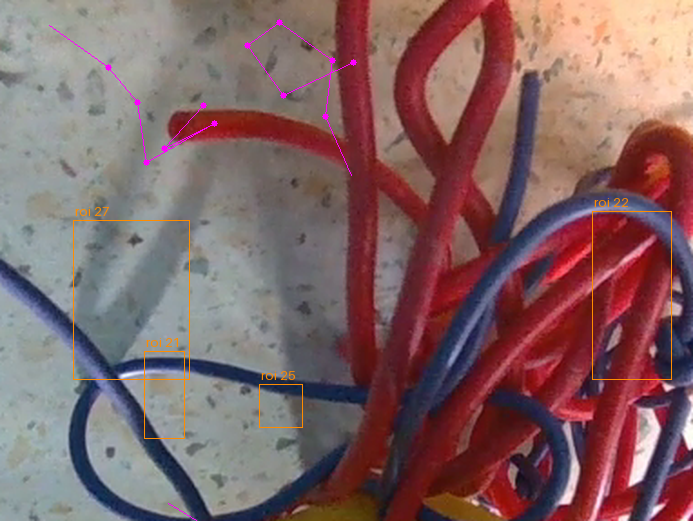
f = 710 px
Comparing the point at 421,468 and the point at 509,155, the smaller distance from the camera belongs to the point at 421,468.
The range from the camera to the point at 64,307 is 3 in.
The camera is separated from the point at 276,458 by 4 in.
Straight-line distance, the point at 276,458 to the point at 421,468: 1 in.
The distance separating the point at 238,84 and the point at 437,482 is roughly 2 in.
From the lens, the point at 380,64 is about 4 in away.
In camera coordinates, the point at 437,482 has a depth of 3 in.
